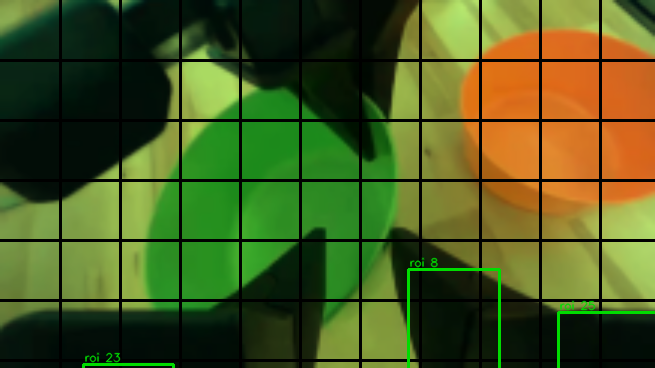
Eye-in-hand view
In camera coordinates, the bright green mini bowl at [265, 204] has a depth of 181 mm.
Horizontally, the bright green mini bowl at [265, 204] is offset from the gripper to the left.
